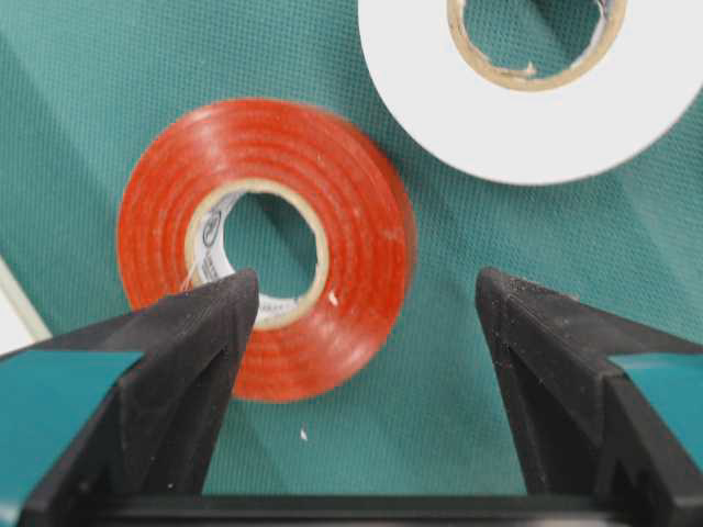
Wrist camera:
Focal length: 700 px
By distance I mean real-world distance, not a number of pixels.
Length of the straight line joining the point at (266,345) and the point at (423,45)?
About 8.1 cm.

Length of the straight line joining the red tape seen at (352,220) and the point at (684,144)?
About 8.1 cm.

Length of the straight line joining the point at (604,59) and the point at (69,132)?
About 14.2 cm.

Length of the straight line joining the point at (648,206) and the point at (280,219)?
About 9.3 cm.

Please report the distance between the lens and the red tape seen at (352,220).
About 16.7 cm.

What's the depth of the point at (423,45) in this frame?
About 15.6 cm.

